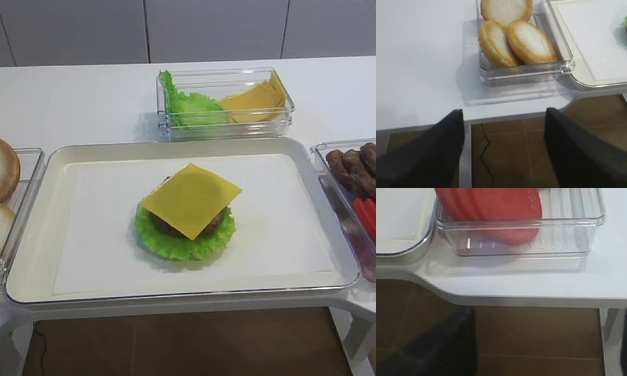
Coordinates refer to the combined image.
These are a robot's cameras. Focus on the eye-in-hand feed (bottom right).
Q: lateral offset of the box located at (568, 237) from the end effector's fingertips. Measure in cm.
Right 1.8 cm.
I need the approach-axis distance from the fingertips to the box located at (568, 237).
[A] 21.6 cm [B] 34.8 cm [C] 13.5 cm [D] 55.9 cm
[A]
